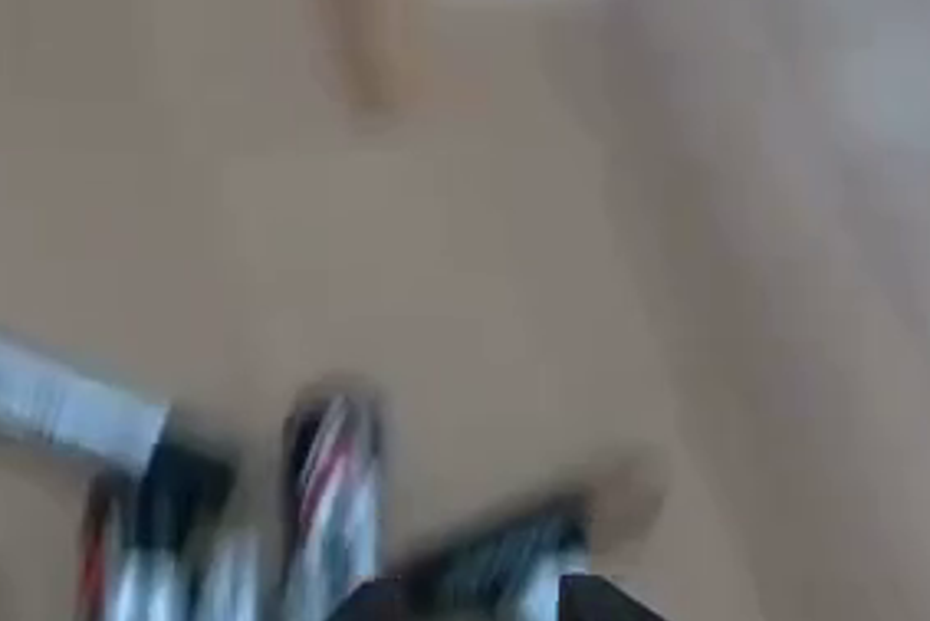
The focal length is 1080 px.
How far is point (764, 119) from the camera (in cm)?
20.5
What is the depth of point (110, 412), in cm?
14.9
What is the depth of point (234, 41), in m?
0.189
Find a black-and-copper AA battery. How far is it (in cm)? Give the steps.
Location: (336, 418)
Edge pixels: (286, 519), (378, 523)
Size in the image = √((378 − 286)² + (523 − 519)²) = 92 px
Physical size ≈ 1.3 cm
Distance = focal length × physical size / size in the image = 1080 × 1.3 / 92 = 15.3 cm
